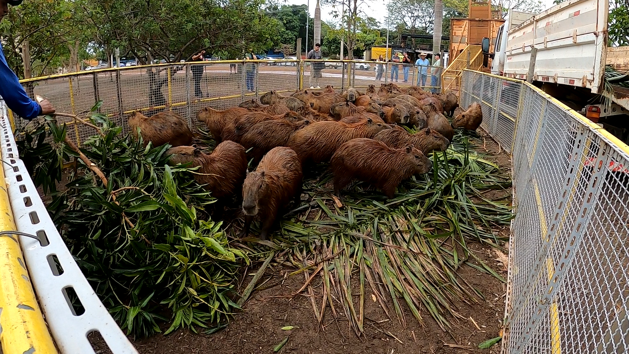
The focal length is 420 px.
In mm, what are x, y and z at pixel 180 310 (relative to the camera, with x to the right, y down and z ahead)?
(-1004, 1000, 3172)

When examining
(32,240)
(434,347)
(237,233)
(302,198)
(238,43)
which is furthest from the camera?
(238,43)

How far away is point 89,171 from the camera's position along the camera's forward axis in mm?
3713

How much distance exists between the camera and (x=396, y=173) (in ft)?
16.5

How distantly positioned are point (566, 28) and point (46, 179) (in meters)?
6.10

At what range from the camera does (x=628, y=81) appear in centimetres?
491

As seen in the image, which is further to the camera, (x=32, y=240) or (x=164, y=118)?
(x=164, y=118)

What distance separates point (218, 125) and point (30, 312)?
20.2 feet

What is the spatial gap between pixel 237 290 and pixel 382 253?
133cm

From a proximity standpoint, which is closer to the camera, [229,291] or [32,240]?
[32,240]

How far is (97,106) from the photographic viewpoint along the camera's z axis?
3951 mm

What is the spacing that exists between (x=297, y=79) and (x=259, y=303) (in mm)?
7749

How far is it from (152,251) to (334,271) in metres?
1.52

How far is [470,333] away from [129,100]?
5691 millimetres

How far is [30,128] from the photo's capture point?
417 cm

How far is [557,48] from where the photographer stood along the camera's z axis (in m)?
5.89

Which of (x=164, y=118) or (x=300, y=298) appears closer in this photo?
(x=300, y=298)

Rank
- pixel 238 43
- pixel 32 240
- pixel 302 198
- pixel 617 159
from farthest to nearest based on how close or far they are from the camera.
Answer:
pixel 238 43 → pixel 302 198 → pixel 617 159 → pixel 32 240

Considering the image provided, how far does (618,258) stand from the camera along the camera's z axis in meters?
1.29

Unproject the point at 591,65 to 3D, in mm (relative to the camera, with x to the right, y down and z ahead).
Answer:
(3041, -1223, 4641)

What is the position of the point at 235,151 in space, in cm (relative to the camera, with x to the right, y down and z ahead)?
(-95, -31, 509)

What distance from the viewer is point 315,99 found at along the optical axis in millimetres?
9180

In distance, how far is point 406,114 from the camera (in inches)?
304
